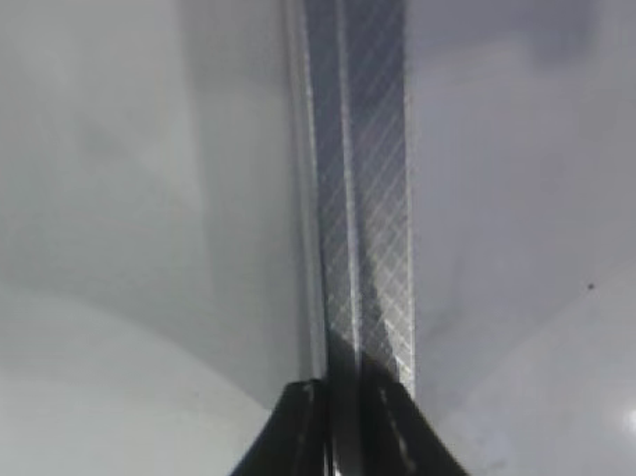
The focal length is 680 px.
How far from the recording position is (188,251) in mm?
118

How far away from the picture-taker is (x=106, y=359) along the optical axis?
0.397ft

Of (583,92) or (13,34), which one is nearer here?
(13,34)

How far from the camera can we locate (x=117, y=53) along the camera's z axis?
0.11m

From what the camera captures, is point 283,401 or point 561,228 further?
point 561,228

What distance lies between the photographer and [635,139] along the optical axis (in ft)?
0.42

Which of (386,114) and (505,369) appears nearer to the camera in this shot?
(386,114)

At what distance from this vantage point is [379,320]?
125 millimetres

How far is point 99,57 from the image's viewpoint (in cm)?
10.5

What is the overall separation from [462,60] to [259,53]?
34 millimetres

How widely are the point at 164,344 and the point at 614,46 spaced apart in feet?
0.31

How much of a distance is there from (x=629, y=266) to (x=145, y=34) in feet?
0.33

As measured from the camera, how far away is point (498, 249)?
12.9 cm

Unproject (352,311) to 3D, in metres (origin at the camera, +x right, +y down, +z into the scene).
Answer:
(0.006, 0.013, 0.122)

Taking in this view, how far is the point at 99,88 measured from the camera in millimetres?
107

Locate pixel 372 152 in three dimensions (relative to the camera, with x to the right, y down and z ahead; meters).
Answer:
(0.009, -0.015, 0.117)

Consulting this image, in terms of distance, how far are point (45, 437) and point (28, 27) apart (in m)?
0.07

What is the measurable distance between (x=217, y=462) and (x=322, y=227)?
0.05 meters

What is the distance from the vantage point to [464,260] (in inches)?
5.06

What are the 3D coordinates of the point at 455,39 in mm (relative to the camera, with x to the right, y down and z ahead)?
(23, -33, 115)
